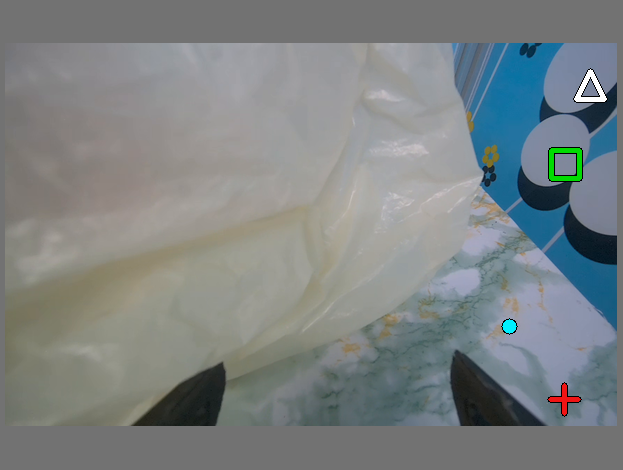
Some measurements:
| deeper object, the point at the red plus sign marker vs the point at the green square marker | the point at the green square marker |
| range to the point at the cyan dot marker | 0.173 metres |
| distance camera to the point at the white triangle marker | 0.208 metres |
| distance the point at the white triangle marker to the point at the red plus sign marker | 0.286 metres |
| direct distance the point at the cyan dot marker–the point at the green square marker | 0.208 metres |
